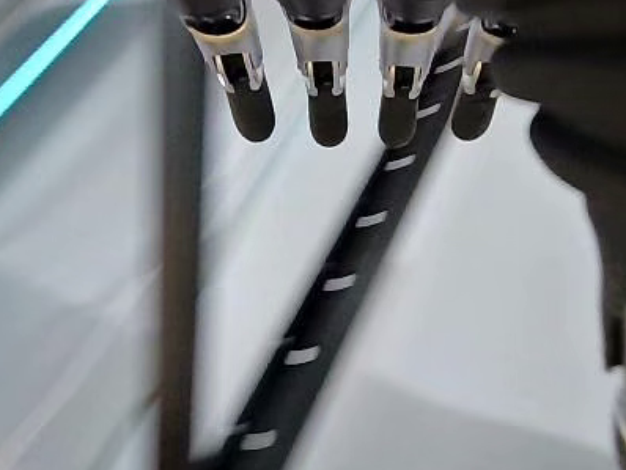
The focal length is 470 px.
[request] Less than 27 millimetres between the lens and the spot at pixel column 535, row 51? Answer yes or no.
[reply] no
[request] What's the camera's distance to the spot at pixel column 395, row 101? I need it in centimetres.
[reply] roughly 18.8 centimetres
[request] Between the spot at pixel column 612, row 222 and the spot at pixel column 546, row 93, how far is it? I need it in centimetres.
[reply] roughly 2.0 centimetres
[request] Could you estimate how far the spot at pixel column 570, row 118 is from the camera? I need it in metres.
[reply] roughly 0.056 metres
